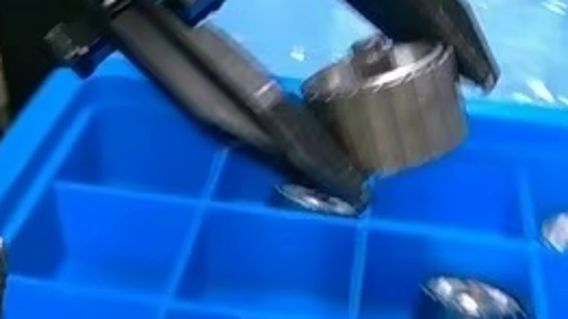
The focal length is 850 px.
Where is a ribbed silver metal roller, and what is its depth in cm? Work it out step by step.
Pixel: (386, 98)
Edges: (323, 119), (455, 86)
Size in pixels = √((455 − 323)² + (119 − 86)²) = 136 px
Real size ≈ 3.1 cm
Depth = focal length × real size / size in pixels = 850 × 3.1 / 136 = 19.4 cm
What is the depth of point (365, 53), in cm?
20.4
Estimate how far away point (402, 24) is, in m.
0.212
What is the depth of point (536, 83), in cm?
42.9
